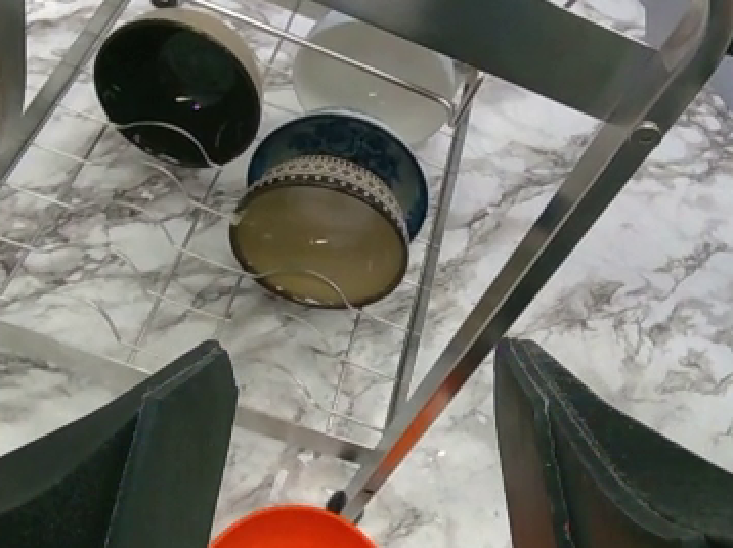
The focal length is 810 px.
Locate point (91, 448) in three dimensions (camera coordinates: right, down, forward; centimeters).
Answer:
(-3.1, 2.0, 9.2)

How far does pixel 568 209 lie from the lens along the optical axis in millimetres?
278

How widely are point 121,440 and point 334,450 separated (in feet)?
1.28

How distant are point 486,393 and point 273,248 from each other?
0.631ft

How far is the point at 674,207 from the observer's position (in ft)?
2.47

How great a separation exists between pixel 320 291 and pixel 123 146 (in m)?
0.20

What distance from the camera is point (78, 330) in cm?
51.8

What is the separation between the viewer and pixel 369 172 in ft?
1.58

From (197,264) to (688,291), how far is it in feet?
1.39

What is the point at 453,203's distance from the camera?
26.40 inches

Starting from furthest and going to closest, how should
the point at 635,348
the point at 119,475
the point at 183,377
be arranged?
the point at 635,348, the point at 183,377, the point at 119,475

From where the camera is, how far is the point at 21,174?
56.7 centimetres

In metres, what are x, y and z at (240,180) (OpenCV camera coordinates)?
(-0.096, -0.072, 0.619)

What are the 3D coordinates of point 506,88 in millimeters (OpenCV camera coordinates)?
(137, -180, 771)

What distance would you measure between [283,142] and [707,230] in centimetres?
45.1

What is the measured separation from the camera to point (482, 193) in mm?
688

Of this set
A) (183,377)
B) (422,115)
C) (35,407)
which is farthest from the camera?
(422,115)

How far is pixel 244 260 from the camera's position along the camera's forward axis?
51.6cm

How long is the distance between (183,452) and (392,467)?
31.0 cm

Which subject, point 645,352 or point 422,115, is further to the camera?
point 645,352

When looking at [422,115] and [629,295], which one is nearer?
[422,115]

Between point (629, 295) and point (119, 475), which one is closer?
point (119, 475)

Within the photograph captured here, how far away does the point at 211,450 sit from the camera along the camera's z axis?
0.13 m
